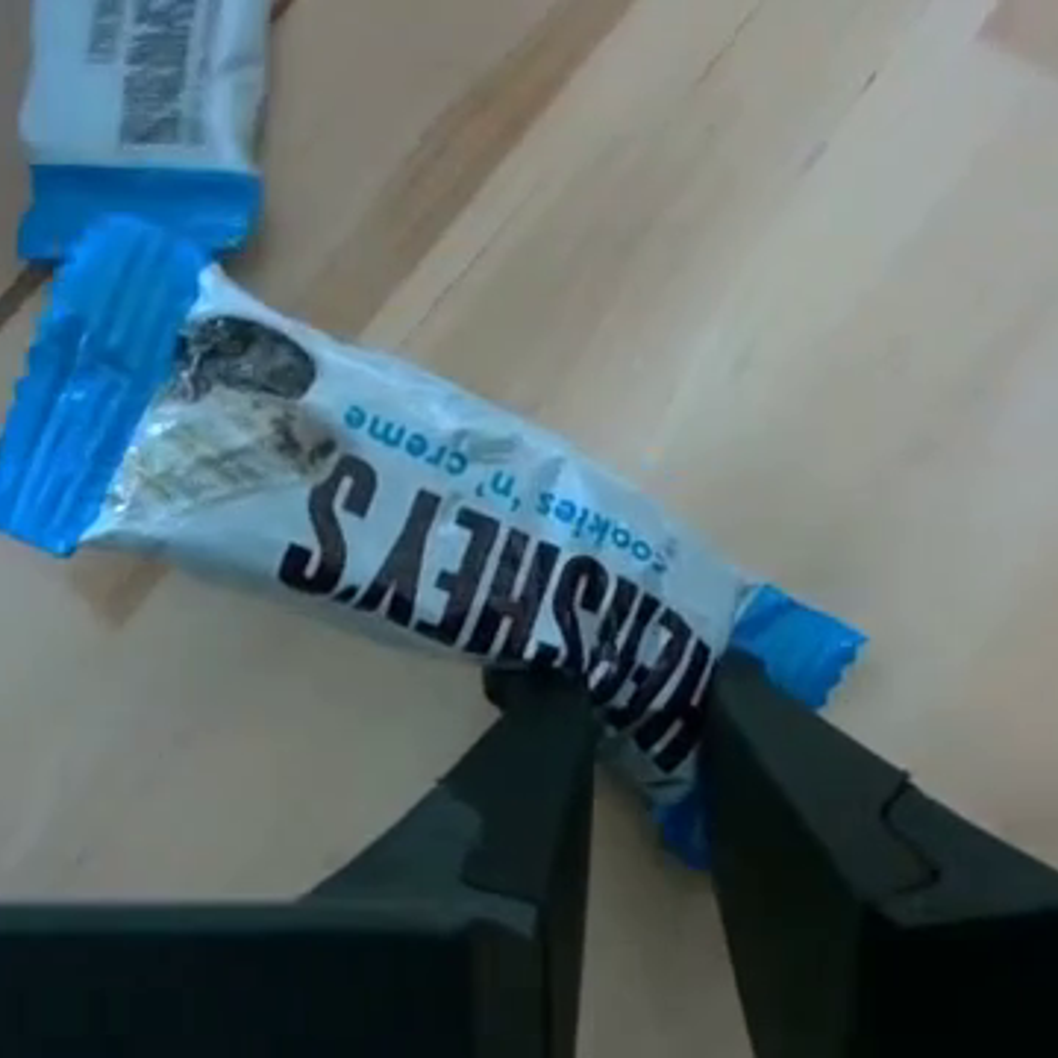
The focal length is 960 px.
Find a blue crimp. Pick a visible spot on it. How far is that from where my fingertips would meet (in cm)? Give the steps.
Where the fingertips would meet: at (642, 704), depth: about 11.0 cm
Blue crimp: at (98, 365), depth: about 8.6 cm
Ahead = object depth - fingertip depth = 8.6 - 11.0 = -2.4 cm
Right of the fingertips: about -5.1 cm
Down from the fingertips: about -3.5 cm
Total distance = sqrt(ahead^2 + right^2 + down^2) = sqrt((-2.4)^2 + (-5.1)^2 + (-3.5)^2) = 6.6 cm
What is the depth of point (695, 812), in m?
0.105
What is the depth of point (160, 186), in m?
0.125
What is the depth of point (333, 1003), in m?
0.036
